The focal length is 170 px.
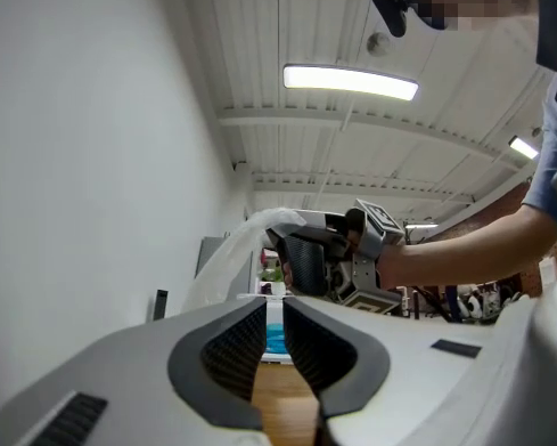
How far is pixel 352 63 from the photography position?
1.14 m

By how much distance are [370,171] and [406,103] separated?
128.2cm

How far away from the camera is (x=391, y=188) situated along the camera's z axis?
2.97 metres

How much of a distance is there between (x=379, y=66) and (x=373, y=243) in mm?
1947

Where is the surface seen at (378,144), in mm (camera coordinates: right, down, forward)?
(1392, -1060, 2056)

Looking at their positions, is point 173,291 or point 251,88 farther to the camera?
point 251,88

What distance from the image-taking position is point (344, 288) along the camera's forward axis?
6.37 inches

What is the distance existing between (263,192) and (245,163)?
0.67 m

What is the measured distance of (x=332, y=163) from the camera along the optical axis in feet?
7.55

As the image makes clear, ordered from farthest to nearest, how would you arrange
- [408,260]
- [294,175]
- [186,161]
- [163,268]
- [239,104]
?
[294,175] → [239,104] → [186,161] → [163,268] → [408,260]

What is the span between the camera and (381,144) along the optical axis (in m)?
2.05

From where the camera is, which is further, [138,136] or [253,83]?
[253,83]

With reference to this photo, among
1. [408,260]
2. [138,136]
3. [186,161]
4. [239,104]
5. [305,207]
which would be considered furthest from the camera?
[305,207]

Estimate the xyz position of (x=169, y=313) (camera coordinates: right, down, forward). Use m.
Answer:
(-0.747, 0.639, 0.996)

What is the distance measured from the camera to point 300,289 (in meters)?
0.16

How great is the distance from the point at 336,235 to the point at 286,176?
276.8 cm

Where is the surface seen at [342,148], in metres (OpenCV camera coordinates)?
(0.896, -1.019, 2.201)

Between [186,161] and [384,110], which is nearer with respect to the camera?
[186,161]

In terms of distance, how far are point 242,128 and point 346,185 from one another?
2067mm

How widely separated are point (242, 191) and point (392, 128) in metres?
2.05

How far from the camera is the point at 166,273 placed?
1000 millimetres

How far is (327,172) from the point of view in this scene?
7.815 feet

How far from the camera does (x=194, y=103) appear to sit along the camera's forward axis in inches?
44.63
